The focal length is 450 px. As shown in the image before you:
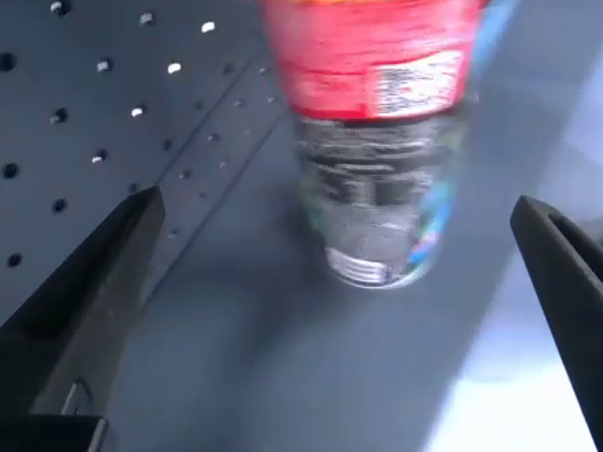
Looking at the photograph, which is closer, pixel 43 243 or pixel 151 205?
pixel 151 205

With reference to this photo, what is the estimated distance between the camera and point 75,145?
0.161 meters

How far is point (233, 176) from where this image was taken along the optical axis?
26.6cm

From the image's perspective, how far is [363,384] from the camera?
20.7 cm

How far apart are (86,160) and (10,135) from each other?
32 millimetres

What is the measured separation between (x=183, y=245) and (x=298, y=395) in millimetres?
103

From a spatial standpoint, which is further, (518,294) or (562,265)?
(518,294)

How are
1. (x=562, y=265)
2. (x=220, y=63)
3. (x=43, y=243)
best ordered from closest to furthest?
(x=562, y=265)
(x=43, y=243)
(x=220, y=63)

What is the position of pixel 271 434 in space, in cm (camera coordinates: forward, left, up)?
(20.2, 1.4, -9.6)

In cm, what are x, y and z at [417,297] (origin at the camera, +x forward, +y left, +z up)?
(22.4, -5.9, -3.6)

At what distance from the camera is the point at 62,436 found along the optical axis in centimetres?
6.0

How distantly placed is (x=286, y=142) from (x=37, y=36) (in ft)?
0.548

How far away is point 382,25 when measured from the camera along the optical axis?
4.24 inches

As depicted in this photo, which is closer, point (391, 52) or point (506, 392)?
point (391, 52)

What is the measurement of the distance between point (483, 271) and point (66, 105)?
0.654 ft

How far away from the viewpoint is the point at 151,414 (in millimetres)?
214

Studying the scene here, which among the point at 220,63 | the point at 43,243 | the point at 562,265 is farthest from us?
the point at 220,63

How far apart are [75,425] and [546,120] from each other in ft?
0.938

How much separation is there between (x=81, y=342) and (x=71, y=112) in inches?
4.09

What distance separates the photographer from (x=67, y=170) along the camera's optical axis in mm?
163

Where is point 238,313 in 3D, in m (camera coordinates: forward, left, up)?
(0.233, 0.033, -0.046)

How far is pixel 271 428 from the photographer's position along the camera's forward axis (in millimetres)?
203

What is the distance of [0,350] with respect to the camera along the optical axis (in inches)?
2.87
